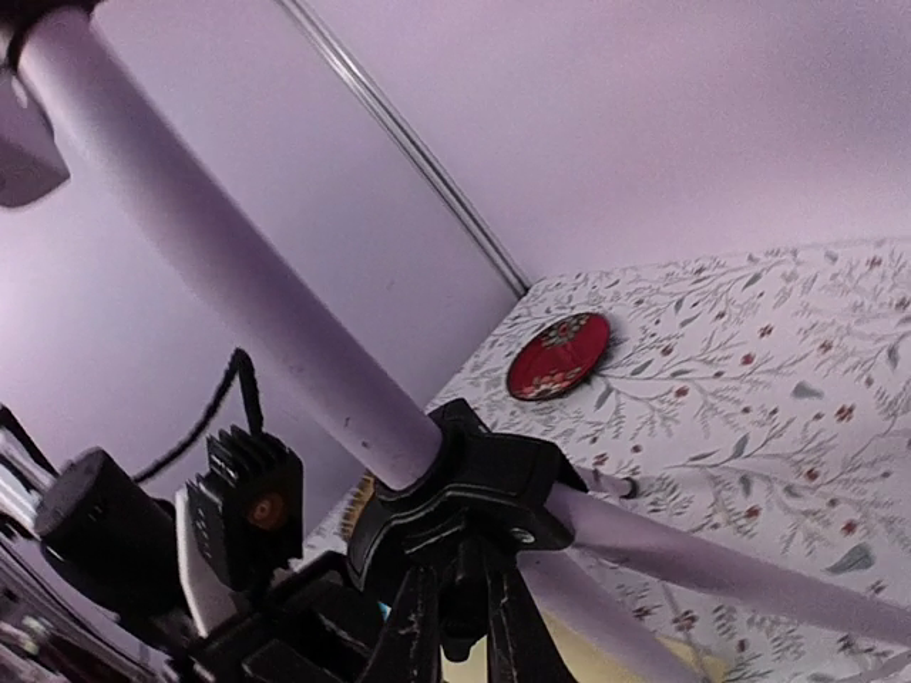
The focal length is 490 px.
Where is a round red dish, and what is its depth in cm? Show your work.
Location: (558, 359)
Edges: (519, 398), (600, 316)
Size in the image = √((600 - 519)² + (398 - 316)²) = 115 px
True size ≈ 15.4 cm
Distance = focal length × true size / size in the image = 490 × 15.4 / 115 = 65.6 cm
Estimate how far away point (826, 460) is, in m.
0.279
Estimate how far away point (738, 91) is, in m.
0.388
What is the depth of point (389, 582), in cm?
10.2
